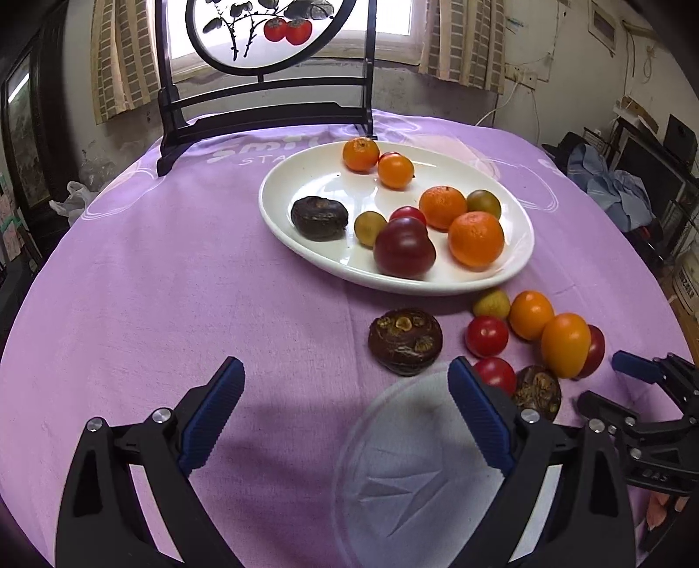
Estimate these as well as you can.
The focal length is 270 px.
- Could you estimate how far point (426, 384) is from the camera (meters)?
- Roughly 0.145 m.
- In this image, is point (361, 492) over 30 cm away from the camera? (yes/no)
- No.
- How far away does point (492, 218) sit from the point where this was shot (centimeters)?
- It's 18.0 cm away.
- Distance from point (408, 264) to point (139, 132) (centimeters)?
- Best guess: 131.4 cm.
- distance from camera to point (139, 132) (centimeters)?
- I'd estimate 77.3 cm.
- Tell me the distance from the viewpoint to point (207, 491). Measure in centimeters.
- It's roughly 9.7 cm from the lens.
